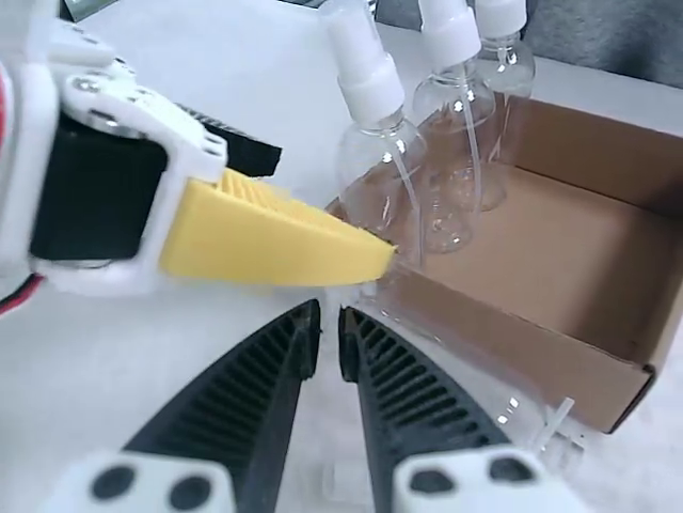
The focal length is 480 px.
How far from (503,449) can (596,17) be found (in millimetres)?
448

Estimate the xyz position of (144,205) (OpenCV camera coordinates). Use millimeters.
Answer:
(-51, -13, 120)

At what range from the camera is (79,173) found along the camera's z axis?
4.33 inches

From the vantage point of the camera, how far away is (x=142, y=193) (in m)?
0.119

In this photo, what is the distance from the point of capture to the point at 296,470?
222mm

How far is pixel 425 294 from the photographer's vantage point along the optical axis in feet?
0.839

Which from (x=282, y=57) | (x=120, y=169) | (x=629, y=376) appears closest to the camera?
(x=120, y=169)

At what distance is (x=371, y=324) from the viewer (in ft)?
0.415

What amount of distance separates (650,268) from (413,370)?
254 mm

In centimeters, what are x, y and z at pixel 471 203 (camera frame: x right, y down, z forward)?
(8.1, -3.6, 32.2)

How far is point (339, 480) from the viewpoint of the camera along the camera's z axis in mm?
218

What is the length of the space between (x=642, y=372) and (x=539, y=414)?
2.44 inches

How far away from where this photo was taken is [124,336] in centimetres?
28.2

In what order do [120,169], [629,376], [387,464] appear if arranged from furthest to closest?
[629,376]
[120,169]
[387,464]

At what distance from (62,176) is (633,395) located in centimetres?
21.8

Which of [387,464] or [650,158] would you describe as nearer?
[387,464]

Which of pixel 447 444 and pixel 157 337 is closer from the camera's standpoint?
pixel 447 444

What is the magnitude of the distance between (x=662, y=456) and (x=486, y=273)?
0.423 ft

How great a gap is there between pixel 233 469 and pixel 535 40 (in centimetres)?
48.2

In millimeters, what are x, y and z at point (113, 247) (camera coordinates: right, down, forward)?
(-59, -2, 121)

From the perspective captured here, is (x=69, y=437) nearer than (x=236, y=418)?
No

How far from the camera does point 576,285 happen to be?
0.956 ft

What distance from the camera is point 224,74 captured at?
0.531 m
